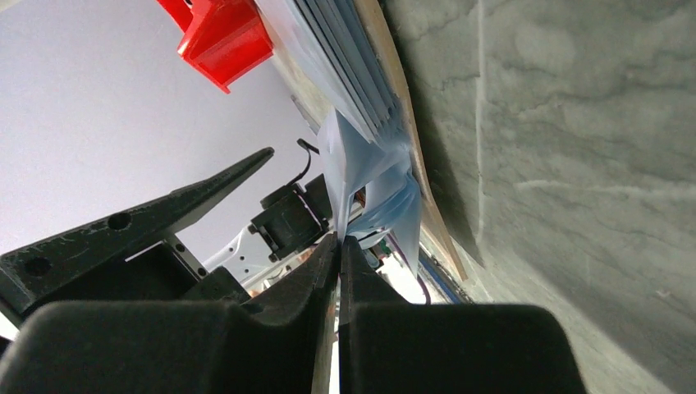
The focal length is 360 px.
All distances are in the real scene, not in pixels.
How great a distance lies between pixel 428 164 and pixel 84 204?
74.7 centimetres

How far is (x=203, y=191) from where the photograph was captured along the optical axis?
0.583 ft

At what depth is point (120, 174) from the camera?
2.167ft

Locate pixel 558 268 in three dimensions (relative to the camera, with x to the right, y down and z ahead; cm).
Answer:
(5.0, 1.8, 8.7)

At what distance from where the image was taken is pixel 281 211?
1.542ft

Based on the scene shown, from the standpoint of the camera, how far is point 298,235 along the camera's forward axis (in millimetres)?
472

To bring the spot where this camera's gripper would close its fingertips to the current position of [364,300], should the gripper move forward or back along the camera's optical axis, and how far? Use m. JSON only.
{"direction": "back", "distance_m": 0.070}

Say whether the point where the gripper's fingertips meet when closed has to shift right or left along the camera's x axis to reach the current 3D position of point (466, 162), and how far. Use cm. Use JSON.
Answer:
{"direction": "right", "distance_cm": 3.7}

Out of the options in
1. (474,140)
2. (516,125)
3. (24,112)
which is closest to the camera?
(516,125)

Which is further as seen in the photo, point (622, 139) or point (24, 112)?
point (24, 112)

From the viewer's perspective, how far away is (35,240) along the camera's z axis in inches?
25.44

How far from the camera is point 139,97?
0.62 metres

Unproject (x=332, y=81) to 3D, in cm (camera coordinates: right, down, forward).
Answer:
(-0.6, -3.2, 10.1)

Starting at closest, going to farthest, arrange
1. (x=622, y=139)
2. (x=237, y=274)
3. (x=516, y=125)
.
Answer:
(x=622, y=139), (x=516, y=125), (x=237, y=274)

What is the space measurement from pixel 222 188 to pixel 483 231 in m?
0.13

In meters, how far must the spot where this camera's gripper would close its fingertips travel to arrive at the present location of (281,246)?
0.34

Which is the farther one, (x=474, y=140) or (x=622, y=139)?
(x=474, y=140)

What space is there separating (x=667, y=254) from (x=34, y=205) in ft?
2.77

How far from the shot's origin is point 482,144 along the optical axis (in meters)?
0.08

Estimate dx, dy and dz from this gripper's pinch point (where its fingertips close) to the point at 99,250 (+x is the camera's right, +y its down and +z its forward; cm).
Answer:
(-10.5, 0.5, 0.4)

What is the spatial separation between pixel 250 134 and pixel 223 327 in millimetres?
731

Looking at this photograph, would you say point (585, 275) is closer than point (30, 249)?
Yes

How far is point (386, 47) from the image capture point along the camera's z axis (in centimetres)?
8.7

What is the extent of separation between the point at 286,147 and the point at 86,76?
1.177ft

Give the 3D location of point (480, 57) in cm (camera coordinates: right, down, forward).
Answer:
(2.2, -2.4, 6.2)

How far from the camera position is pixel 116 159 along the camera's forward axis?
2.122 feet

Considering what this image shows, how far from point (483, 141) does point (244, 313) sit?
0.07 meters
